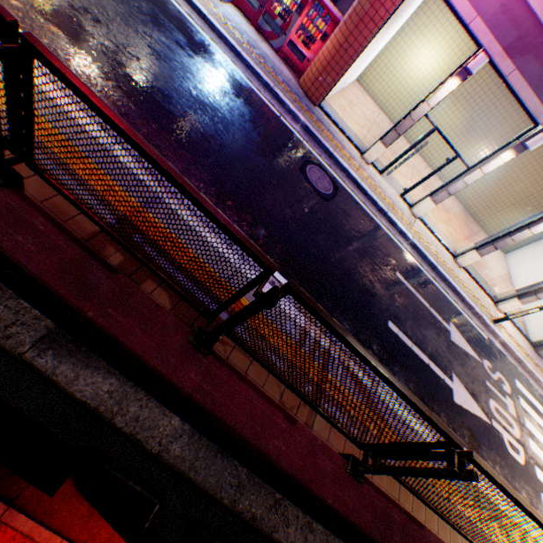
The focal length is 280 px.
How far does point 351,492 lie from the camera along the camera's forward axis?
10.1 feet

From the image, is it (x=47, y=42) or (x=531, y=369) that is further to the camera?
(x=531, y=369)

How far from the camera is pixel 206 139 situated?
6266 mm

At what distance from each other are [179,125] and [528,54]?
9.26 m

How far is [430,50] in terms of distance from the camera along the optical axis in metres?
13.6

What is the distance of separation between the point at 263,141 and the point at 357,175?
383cm

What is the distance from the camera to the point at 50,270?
7.81 feet

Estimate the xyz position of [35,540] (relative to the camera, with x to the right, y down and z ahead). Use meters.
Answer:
(-5.13, 5.86, 6.20)

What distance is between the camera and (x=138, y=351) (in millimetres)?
2496

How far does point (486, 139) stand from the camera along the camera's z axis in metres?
14.7

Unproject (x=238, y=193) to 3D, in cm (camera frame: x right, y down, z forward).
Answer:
(-70, -167, 608)

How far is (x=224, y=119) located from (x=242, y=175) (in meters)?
1.77

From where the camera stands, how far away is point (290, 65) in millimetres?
10313

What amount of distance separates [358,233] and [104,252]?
672 centimetres

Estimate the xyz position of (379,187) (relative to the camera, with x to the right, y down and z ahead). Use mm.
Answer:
(4001, -3115, 10476)

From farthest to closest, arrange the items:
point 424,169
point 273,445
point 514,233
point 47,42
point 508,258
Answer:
point 508,258 > point 424,169 > point 514,233 > point 47,42 > point 273,445

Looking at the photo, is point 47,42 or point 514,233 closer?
point 47,42

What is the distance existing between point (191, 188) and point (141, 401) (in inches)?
92.8

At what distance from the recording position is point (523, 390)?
1047cm

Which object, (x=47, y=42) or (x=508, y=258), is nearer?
(x=47, y=42)

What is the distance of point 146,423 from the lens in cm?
295

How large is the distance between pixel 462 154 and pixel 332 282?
14.3 m

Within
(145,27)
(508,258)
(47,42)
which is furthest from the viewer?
(508,258)
